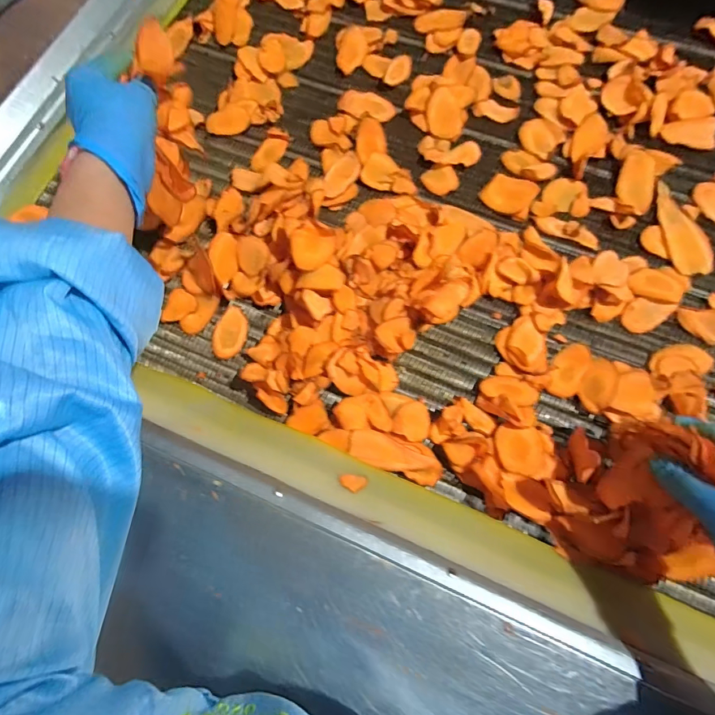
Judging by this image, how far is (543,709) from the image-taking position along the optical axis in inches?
11.55

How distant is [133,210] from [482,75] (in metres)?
0.49

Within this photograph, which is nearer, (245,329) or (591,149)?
(245,329)

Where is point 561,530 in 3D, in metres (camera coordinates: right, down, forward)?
(0.183, 0.160, 0.367)

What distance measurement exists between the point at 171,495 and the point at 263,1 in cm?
68.2

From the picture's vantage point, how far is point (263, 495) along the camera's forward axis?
13.33 inches

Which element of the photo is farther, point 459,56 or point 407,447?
point 459,56

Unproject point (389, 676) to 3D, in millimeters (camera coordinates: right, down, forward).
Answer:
(25, 252, 294)

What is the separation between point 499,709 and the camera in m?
0.29

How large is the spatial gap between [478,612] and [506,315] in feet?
0.97

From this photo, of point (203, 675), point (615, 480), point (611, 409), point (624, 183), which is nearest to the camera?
point (203, 675)

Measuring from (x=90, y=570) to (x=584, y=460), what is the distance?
396 mm

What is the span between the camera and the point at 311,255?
430 millimetres

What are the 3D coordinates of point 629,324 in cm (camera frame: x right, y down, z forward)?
(28.5, -3.0, 46.1)

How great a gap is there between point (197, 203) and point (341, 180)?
0.17 m

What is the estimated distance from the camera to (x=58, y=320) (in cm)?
23.0

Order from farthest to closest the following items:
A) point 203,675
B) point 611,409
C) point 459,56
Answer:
point 459,56, point 611,409, point 203,675

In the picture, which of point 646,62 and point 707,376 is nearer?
point 707,376

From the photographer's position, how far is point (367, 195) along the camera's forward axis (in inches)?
20.18

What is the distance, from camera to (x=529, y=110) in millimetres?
566

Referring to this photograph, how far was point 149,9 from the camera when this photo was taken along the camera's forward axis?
1.887 ft

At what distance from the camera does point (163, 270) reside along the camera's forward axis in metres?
0.46

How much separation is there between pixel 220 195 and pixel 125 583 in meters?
0.43
